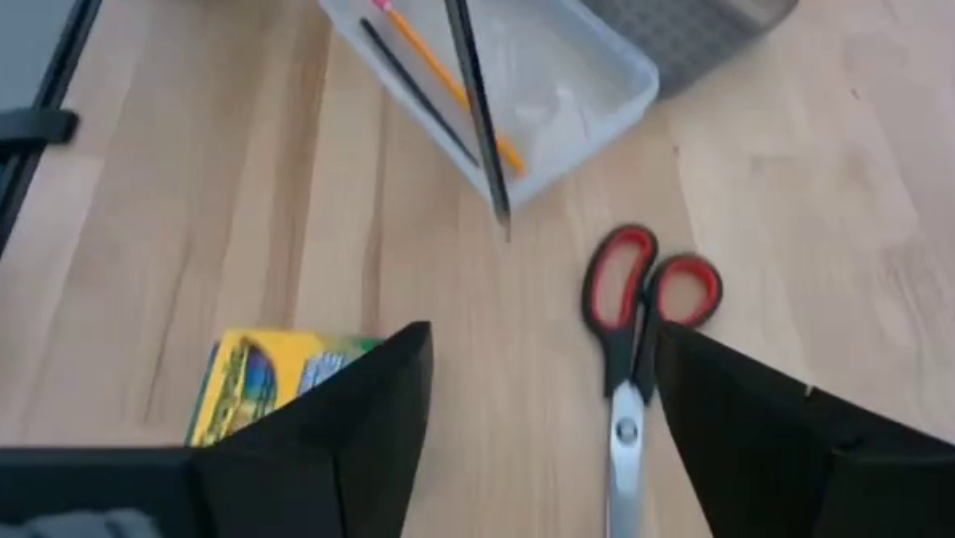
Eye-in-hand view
Query: The distance from the gripper fingertips to the red-handled scissors is what?
[1] 0.182 m
[2] 0.340 m
[3] 0.098 m
Result: 1
Query: whats the distance to the dark pencil from the gripper fingers
[1] 1.075 m
[2] 0.606 m
[3] 0.342 m
Result: 3
